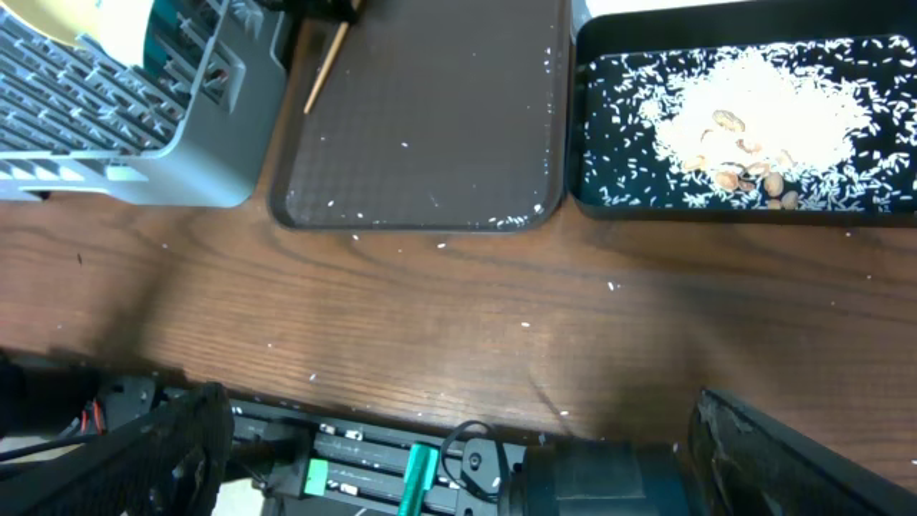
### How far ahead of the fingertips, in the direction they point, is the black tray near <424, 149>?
38.6 centimeters or so.

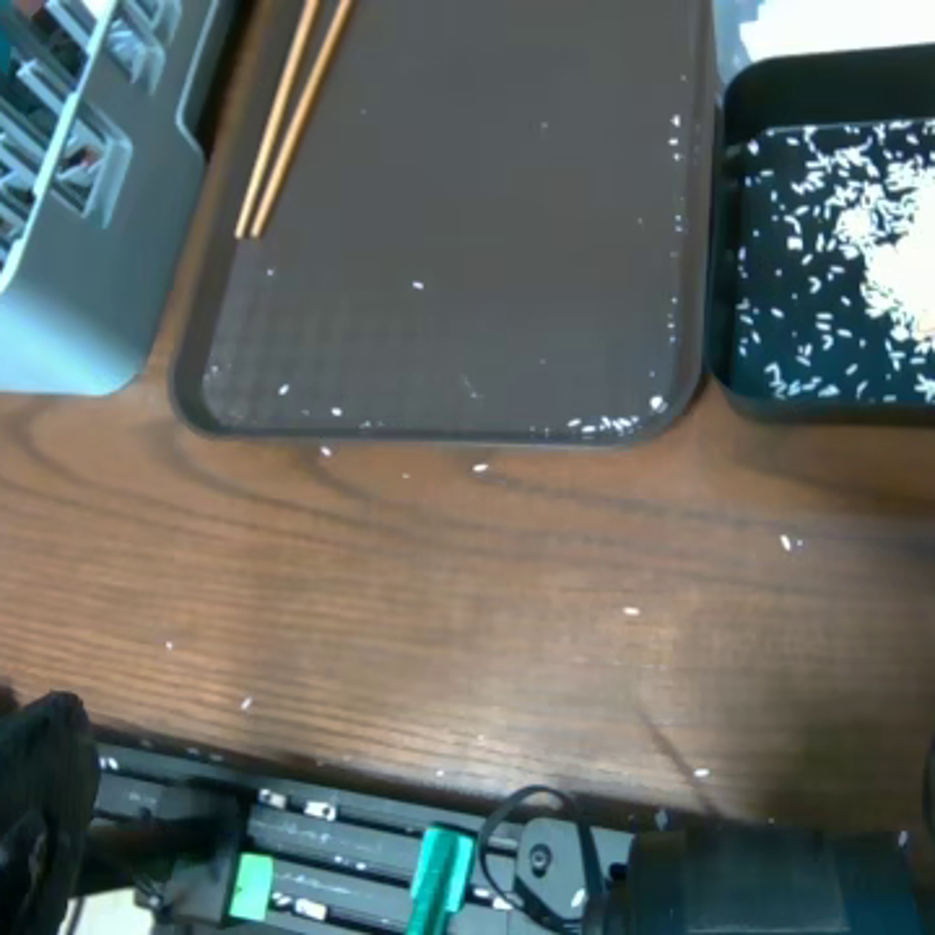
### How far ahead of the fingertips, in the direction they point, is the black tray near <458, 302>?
38.1 centimeters or so.

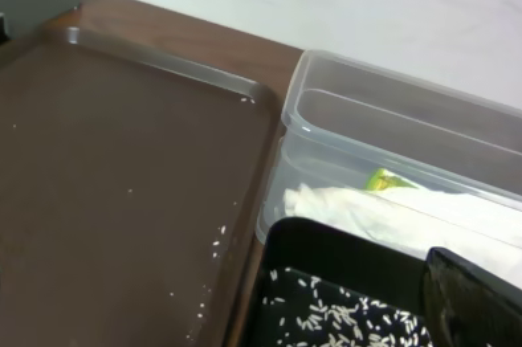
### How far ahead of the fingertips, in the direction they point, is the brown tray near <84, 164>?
22.6 centimeters or so.

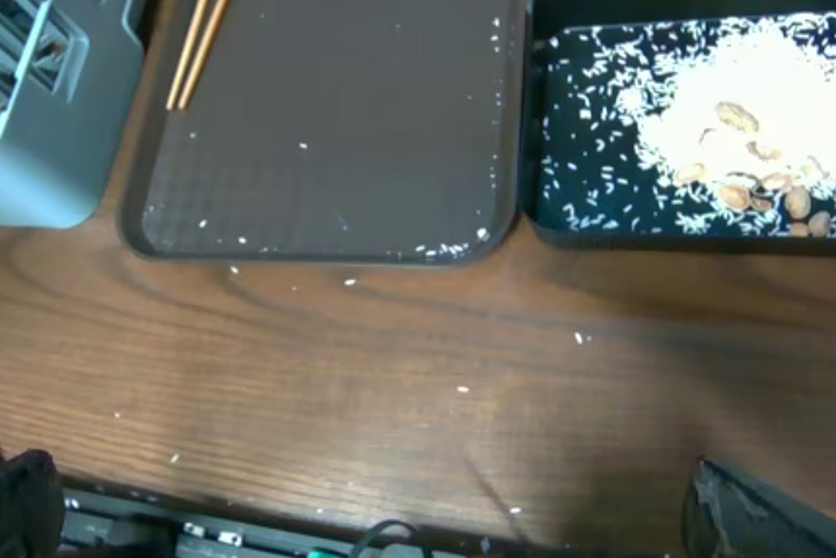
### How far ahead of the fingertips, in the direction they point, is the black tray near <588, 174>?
31.9 centimeters or so.

